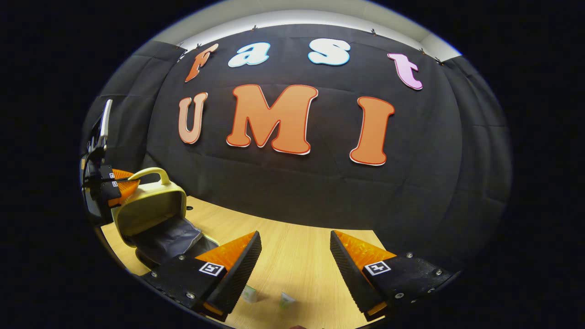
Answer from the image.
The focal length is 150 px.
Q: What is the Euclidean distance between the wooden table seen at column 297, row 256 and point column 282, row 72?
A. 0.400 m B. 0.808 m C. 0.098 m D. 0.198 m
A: B
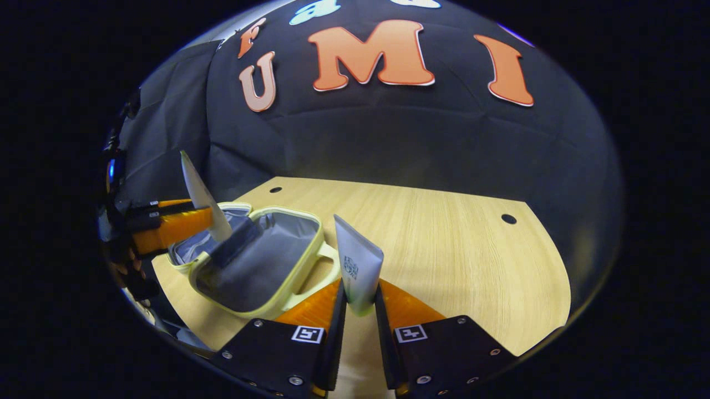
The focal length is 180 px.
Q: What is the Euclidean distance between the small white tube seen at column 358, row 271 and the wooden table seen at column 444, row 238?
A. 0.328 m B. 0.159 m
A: A
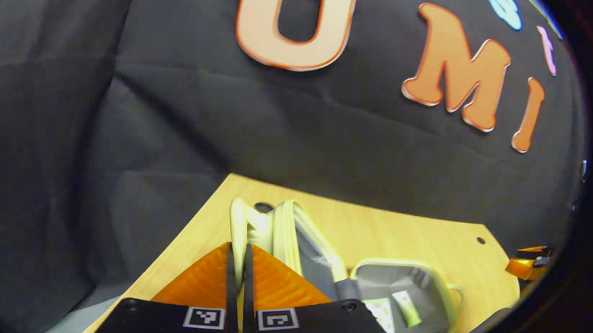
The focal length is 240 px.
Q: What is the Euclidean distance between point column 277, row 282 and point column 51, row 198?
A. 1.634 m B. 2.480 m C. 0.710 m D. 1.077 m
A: C
